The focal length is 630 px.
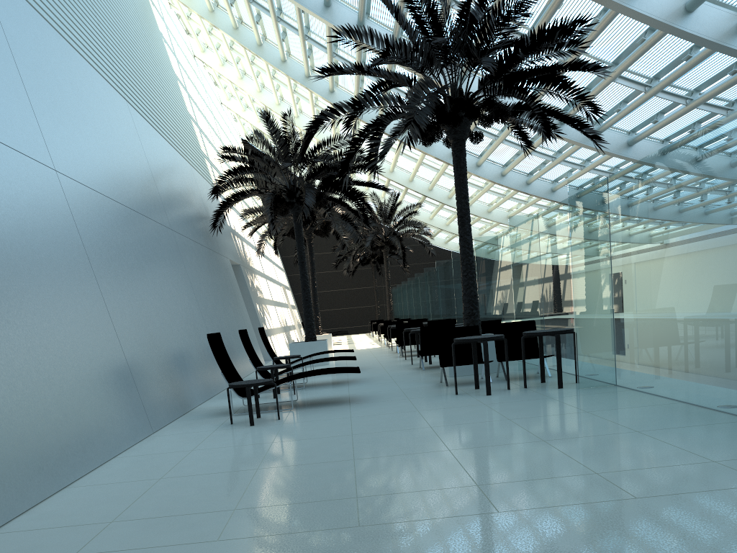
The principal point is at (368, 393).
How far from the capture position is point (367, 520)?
147 inches

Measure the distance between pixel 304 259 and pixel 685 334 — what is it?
38.9 feet

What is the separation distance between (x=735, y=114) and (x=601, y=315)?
310cm

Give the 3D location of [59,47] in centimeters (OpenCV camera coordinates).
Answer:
(-442, -494, 896)

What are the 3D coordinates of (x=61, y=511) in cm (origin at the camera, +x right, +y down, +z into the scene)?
(-223, 86, 456)

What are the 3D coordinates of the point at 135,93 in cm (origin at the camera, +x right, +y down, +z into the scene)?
(-483, -621, 1302)

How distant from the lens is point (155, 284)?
32.7 ft

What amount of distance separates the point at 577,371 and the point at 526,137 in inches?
255

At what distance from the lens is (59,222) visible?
6.96 m

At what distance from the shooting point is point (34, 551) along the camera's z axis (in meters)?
3.72

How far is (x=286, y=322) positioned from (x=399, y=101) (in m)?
19.6

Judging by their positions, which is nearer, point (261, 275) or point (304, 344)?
point (304, 344)

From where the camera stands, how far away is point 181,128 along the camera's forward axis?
57.1 ft

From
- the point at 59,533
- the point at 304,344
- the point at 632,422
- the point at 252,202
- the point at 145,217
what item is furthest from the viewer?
the point at 252,202

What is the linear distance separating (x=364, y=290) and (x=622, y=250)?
3417 centimetres

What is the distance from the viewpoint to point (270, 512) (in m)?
4.08

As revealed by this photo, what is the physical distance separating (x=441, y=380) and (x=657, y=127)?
9.64 metres

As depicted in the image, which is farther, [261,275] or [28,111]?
[261,275]

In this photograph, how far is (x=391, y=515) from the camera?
378 cm

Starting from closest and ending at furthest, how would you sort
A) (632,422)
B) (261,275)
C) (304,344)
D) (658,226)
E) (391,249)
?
(632,422), (658,226), (304,344), (261,275), (391,249)

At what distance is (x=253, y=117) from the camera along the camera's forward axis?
33441 millimetres

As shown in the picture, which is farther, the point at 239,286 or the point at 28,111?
the point at 239,286

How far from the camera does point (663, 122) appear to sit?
14.7 metres
